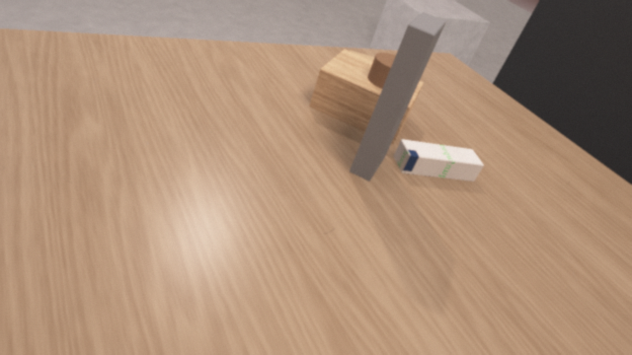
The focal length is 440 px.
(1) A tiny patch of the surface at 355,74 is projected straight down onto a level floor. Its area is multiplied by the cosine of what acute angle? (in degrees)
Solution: 0 deg
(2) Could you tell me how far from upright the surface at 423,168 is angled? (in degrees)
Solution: 0 deg
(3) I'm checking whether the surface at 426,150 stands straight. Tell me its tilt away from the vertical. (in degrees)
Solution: 90 deg
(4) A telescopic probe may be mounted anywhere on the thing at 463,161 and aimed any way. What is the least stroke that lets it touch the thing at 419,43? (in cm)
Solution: 1.1 centimetres
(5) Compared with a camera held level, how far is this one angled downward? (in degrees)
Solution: 36 deg
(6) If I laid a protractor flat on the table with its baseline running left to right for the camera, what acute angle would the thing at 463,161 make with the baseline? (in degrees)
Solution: 10 deg
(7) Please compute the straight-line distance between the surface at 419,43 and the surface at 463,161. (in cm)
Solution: 16.3 centimetres
